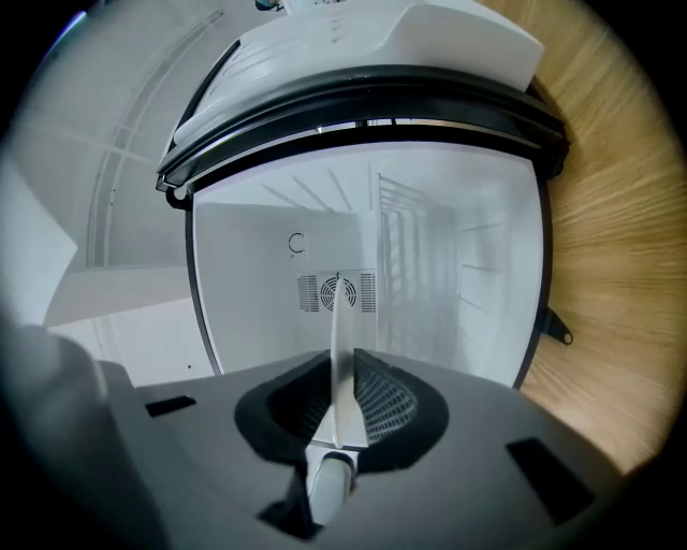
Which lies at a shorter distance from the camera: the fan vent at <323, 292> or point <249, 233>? point <249, 233>
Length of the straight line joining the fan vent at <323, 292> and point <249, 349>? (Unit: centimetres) 19.0
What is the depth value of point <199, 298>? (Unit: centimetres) 17.8
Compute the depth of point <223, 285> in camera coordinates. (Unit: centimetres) 21.1
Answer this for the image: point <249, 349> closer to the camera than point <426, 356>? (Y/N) Y
